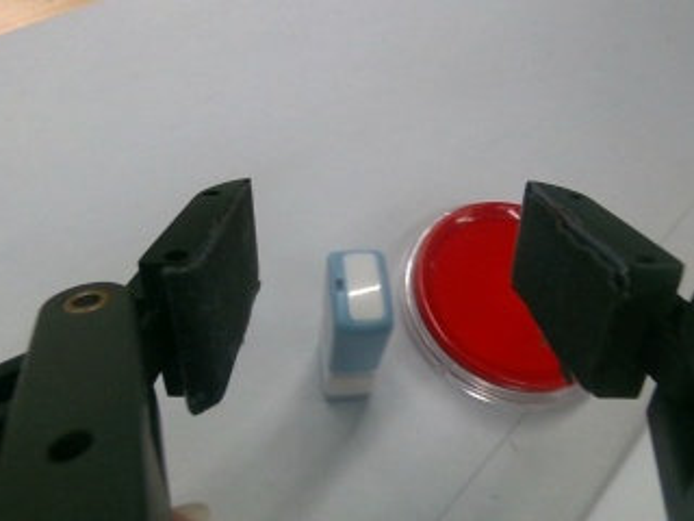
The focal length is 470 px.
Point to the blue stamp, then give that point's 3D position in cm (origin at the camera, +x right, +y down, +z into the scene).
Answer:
(358,315), at (0.3, 1.4, 11.9)

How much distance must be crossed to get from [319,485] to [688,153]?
237mm

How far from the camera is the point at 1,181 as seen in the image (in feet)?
0.623

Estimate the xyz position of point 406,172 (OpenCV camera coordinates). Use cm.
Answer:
(2.7, -3.9, 21.1)

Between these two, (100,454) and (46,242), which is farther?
(46,242)

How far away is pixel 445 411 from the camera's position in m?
0.156

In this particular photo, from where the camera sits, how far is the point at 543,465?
5.90 inches

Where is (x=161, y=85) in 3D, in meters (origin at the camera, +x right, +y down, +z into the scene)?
(-0.089, -0.084, 0.226)

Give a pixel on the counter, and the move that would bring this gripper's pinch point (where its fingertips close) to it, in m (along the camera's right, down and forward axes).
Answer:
(113, 140), offset (-0.108, -0.048, 0.099)

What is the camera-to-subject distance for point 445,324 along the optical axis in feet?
0.518

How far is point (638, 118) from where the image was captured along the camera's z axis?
24.5cm

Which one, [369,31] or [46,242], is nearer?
[46,242]

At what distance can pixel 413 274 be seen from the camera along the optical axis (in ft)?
0.548

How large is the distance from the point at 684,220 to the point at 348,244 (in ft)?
0.508

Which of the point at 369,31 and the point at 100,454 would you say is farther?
the point at 369,31

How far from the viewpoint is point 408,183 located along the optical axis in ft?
0.680

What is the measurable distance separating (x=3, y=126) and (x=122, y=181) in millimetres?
62

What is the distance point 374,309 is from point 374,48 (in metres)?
0.186

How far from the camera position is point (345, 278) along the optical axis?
0.123m
